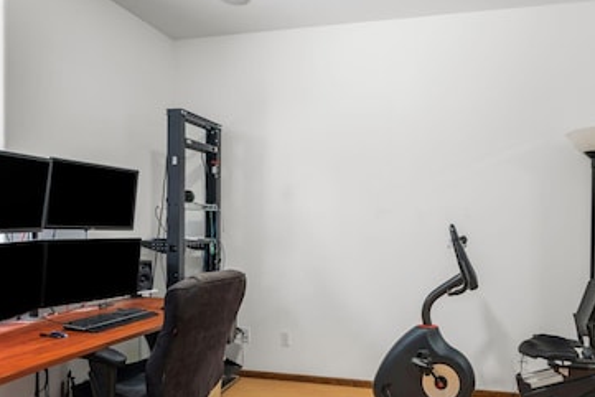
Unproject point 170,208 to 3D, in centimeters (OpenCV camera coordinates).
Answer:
(-91, 8, 360)

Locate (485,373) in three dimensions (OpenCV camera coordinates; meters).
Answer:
(1.41, 1.31, 3.66)

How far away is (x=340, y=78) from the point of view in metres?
4.10

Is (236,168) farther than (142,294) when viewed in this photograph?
Yes

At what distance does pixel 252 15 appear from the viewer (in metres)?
3.96

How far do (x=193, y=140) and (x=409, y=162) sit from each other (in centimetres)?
169

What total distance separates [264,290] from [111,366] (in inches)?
85.5

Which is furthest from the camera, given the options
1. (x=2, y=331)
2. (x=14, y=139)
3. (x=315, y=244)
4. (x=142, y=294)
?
(x=315, y=244)

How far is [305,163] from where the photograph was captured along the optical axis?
13.6 feet

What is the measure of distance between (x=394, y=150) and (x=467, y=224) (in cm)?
79

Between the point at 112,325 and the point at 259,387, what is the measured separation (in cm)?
176

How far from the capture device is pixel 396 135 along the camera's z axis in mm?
3941

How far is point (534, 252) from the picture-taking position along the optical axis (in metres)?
3.61

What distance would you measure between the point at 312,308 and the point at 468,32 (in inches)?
96.7

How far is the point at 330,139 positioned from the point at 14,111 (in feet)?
7.33

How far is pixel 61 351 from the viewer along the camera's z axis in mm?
2010

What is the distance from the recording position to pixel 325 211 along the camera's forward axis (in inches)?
160

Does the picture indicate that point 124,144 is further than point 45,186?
Yes

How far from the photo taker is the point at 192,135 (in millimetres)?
4157

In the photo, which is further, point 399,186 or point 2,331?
point 399,186

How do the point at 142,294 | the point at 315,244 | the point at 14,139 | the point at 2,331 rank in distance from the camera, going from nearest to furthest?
the point at 2,331, the point at 14,139, the point at 142,294, the point at 315,244

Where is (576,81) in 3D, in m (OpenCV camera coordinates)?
(1.99, -0.83, 3.62)

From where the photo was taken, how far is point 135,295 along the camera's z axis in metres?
3.28
